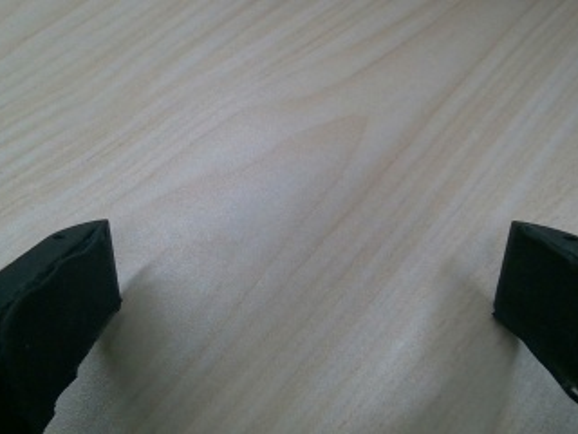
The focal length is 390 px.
Prompt: For this image, determine the depth of point 53,263. Use cm. Tell me briefly.
Response: Looks like 6.6 centimetres.

Prompt: Which is closer to the camera if you compare point 136,192 and point 230,413? Tell me briefly.
Response: Point 230,413 is in front.

Prompt: How far back is point 219,192 relative to point 38,288, as seen by the camera, in cm? Tell me briefly.
Response: Around 4.8 centimetres, I think.

Prompt: What's the depth of point 210,317 in this frame, in cm? Tell me briefly.
Response: Looks like 9.4 centimetres.

